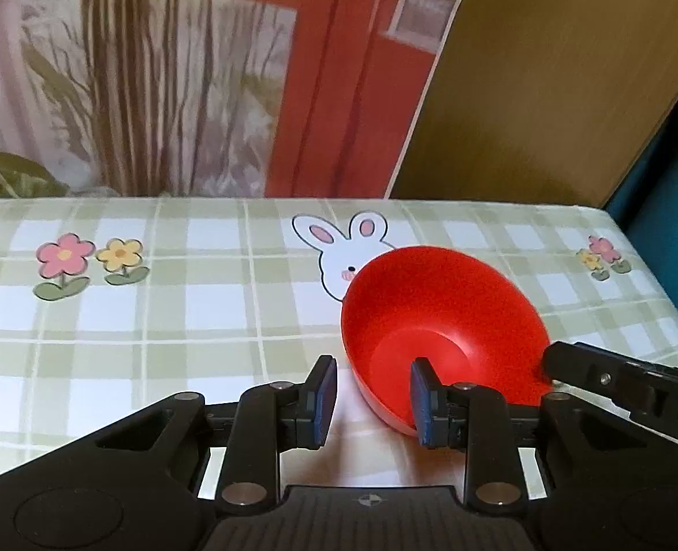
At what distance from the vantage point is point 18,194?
0.918ft

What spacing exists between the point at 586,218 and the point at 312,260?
11.90 inches

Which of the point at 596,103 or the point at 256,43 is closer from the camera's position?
the point at 256,43

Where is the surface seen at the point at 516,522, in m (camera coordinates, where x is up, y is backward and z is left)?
(-0.036, -0.051, -0.025)

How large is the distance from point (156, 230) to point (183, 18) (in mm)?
133

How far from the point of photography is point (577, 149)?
0.356m

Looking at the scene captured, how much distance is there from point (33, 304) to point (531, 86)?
38.2 cm

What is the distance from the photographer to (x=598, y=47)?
0.266 m

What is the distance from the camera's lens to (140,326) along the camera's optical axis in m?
0.210

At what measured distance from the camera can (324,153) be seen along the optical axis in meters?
0.313

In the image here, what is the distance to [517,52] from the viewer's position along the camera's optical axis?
274 millimetres

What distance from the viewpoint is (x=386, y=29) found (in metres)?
0.240

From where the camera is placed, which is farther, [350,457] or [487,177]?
[487,177]

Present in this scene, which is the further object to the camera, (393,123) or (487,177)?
(487,177)

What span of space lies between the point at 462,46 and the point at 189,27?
192 mm

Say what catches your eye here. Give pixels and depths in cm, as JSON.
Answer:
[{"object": "plant-printed backdrop", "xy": [148, 36], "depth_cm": 21.4}, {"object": "green-checked tablecloth", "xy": [148, 313], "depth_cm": 21.7}, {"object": "red bowl", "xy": [446, 330], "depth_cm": 23.4}, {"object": "printed rabbit", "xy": [342, 244], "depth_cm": 28.6}]

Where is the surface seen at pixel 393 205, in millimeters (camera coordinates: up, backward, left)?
(54, -333, -42)

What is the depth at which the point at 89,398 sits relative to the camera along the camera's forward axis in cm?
17.7
